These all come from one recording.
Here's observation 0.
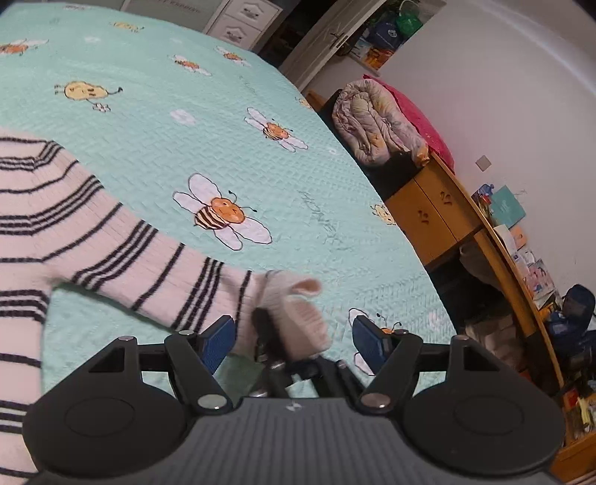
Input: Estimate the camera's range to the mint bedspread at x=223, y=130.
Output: 1.7 ft.
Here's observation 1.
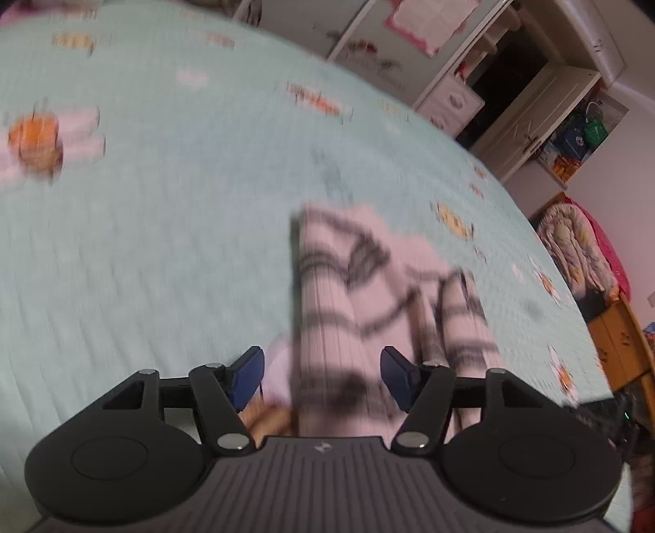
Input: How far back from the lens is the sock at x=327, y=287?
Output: 0.7 ft.
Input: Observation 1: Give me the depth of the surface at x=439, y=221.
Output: 1.5 ft.
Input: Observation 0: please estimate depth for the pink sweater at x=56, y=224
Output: 0.7 ft.
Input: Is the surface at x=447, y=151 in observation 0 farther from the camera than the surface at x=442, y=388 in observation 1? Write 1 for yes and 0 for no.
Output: 1
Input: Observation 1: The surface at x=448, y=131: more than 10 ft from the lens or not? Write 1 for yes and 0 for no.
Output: 0
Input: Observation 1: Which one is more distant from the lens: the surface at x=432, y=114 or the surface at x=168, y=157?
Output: The surface at x=432, y=114.
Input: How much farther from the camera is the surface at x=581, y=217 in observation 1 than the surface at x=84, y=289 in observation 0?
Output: 3.4 ft.
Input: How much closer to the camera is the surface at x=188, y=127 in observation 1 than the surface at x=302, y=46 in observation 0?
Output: 7.3 ft.
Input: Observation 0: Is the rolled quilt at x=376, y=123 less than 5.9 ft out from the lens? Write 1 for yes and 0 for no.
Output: 1
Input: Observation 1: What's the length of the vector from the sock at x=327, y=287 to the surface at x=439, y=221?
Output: 1.1 ft.
